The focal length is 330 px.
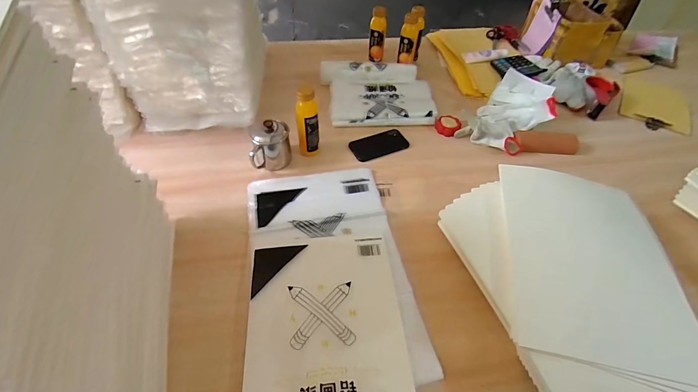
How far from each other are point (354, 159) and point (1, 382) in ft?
2.259

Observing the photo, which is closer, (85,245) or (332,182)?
(85,245)

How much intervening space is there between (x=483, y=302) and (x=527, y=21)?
1.043 meters

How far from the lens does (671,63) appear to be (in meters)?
1.113

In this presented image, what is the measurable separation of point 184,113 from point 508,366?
0.887m

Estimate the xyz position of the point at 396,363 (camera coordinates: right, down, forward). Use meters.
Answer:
(0.075, 0.264, 0.526)

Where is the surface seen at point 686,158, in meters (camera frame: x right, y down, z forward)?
(0.814, -0.092, 0.804)

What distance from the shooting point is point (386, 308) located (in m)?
0.580

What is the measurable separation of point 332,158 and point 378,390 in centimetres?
51.0

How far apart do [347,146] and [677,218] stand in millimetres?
751

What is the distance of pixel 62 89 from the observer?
0.384 metres

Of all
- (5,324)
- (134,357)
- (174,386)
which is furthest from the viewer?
(174,386)

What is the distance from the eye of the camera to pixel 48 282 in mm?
283

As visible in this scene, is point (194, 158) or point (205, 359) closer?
point (205, 359)

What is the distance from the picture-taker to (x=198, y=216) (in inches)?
27.74

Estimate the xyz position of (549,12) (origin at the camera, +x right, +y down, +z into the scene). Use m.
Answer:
(0.631, -0.579, 1.051)

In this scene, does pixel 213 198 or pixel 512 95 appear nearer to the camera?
pixel 213 198

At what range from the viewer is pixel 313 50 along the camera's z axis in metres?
1.103

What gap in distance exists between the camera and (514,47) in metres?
1.137

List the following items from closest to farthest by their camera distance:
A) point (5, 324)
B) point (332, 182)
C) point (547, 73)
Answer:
point (5, 324) < point (332, 182) < point (547, 73)

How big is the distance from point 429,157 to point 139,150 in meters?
0.721

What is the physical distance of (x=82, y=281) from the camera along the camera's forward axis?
1.122ft

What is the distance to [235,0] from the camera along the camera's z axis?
2.061 feet
